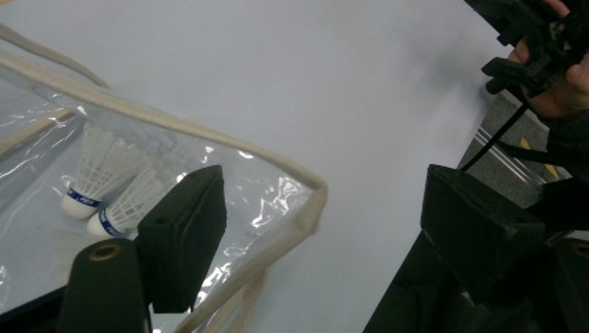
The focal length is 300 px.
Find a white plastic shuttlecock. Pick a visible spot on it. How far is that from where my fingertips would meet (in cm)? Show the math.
Where the fingertips would meet: pixel (320, 186), depth ≈ 11.4 cm
White plastic shuttlecock: pixel (111, 161), depth ≈ 25.1 cm
Forward = object depth − fingertip depth = 25.1 − 11.4 = 13.7 cm
Right of the fingertips ≈ -16.3 cm
Down from the fingertips ≈ -1.2 cm
Total distance = √(forward² + right² + down²) = √(13.7² + (-16.3)² + (-1.2)²) = 21.3 cm
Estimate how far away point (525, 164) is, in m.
1.43
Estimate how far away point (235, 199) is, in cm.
31.7
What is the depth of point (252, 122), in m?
0.35
